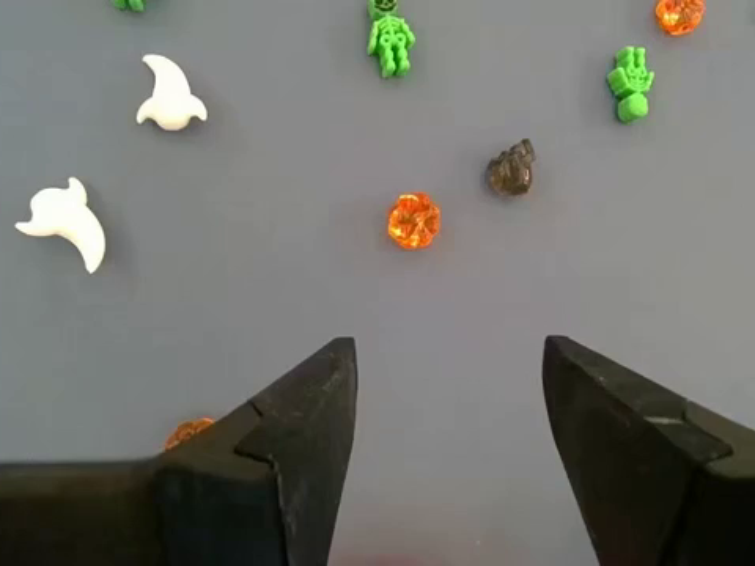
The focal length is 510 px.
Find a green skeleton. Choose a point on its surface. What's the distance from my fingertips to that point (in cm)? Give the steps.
Where the fingertips would meet: pixel (447, 370), depth ≈ 10.9 cm
Green skeleton: pixel (392, 38), depth ≈ 21.3 cm
Forward = object depth − fingertip depth = 21.3 − 10.9 = 10.4 cm
Right of the fingertips ≈ -1.3 cm
Down from the fingertips ≈ -12.1 cm
Total distance = √(forward² + right² + down²) = √(10.4² + (-1.3)² + (-12.1)²) = 16.0 cm
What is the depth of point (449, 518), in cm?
22.4
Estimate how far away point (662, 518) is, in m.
0.066
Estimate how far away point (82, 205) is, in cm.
18.6
